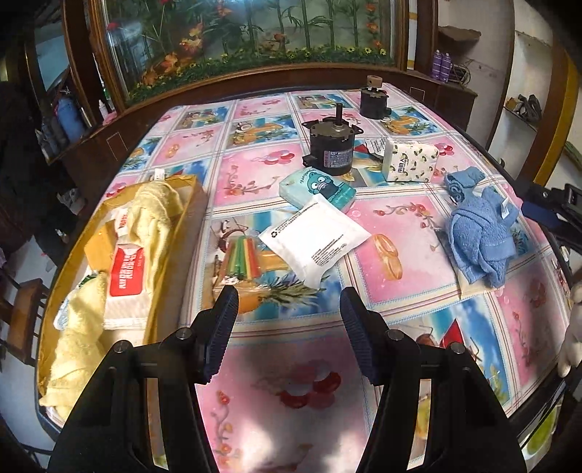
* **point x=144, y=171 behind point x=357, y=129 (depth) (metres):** 0.087
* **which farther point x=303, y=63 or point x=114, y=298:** point x=303, y=63
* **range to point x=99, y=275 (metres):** 0.161
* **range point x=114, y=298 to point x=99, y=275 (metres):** 0.038
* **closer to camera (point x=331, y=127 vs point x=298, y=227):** point x=298, y=227
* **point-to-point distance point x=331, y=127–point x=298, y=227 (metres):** 0.142
